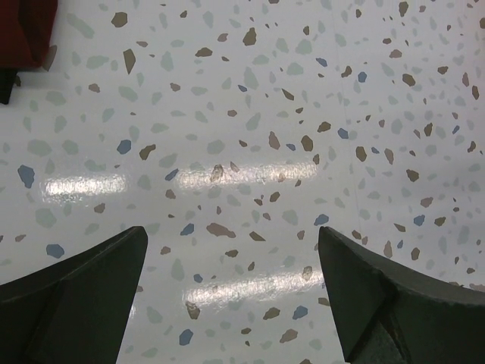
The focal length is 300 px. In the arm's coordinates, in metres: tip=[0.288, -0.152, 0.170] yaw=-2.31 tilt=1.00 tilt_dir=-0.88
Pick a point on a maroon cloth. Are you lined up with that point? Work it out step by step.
Maroon cloth: at (26, 19)
Spot straight below the gripper: (203, 230)
Gap right in the picture ≈ -0.154 m
Gap up in the picture ≈ 0.173 m
Picture right, in the arm's axes = (cos(yaw), sin(yaw)) = (cos(-2.31), sin(-2.31)) = (-0.674, -0.739)
Picture up, in the arm's axes = (-sin(yaw), cos(yaw)) = (0.739, -0.674)
Move = gap right × picture right + gap up × picture up = -0.154 × (-0.674, -0.739) + 0.173 × (0.739, -0.674) = (0.232, -0.003) m
New position = tip + move = (0.288, -0.152) + (0.232, -0.003) = (0.520, -0.155) m
Distance to move = √(0.232² + (-0.003)²) = 0.232 m
Lined up (within 0.02 m)? 0.232 ≥ 0.02, so no
